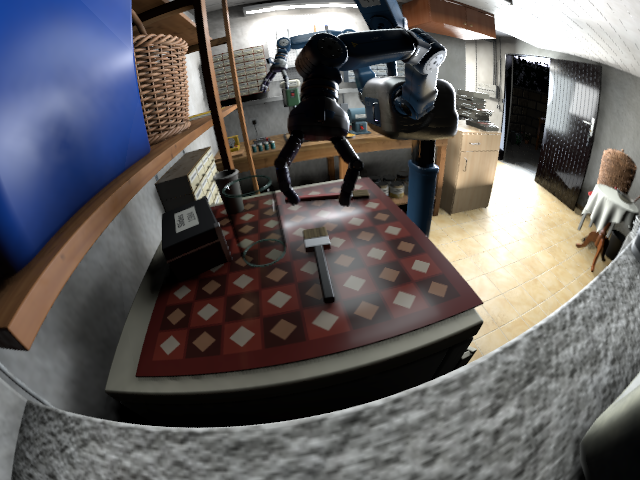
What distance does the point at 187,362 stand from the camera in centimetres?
30.6

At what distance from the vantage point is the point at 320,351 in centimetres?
31.6

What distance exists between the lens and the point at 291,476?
10.5 centimetres

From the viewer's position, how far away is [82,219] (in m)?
0.16

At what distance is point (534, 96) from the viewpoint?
14.088ft

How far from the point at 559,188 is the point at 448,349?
3.89 m

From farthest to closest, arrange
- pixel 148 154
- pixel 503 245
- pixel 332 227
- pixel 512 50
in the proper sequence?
pixel 512 50 > pixel 503 245 > pixel 332 227 > pixel 148 154

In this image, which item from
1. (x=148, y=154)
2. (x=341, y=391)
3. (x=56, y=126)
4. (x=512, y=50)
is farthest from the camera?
(x=512, y=50)

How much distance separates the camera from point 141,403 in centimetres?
28.1

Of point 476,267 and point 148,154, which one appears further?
point 476,267

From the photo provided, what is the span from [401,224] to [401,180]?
6.630 ft

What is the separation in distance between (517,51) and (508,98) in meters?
0.91

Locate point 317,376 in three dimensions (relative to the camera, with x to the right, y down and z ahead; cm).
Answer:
(-0.3, 17.3, 29.1)

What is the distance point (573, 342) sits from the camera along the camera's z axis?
0.13 meters

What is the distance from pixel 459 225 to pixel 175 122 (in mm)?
2430

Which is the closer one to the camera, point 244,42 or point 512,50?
point 244,42

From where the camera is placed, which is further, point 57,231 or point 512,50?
point 512,50

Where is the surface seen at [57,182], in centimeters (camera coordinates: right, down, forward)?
(-25.2, -5.5, 14.6)

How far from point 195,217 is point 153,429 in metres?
0.43

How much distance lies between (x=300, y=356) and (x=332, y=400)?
0.11 metres

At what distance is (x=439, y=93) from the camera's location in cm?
82.8

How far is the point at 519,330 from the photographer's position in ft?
3.99

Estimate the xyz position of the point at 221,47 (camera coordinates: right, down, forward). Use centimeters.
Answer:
(-83.4, -163.0, 161.1)
